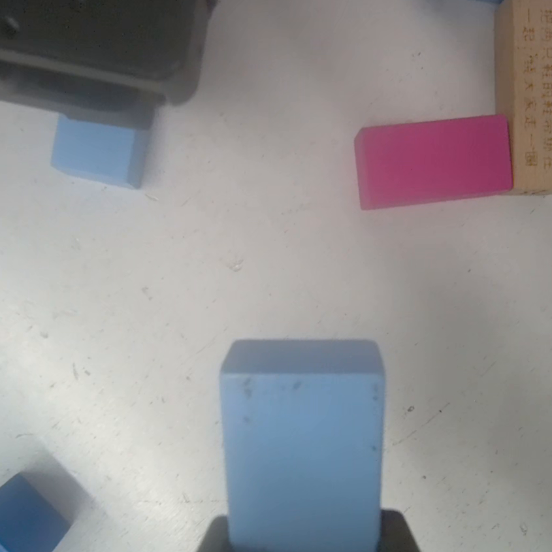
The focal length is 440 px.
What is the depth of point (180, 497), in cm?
17.9
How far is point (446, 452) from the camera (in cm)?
18.7
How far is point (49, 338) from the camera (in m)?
0.173
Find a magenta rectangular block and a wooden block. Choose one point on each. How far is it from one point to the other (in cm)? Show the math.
Magenta rectangular block: pixel (445, 159), depth ≈ 16.6 cm
Wooden block: pixel (532, 17), depth ≈ 17.0 cm
Difference in the image plane ≈ 6.4 cm
Depth difference = 17.0 − 16.6 = 0.4 cm
Straight-line distance = √(difference in the image plane² + depth difference²) = √(6.4² + 0.4²) = 6.4 cm
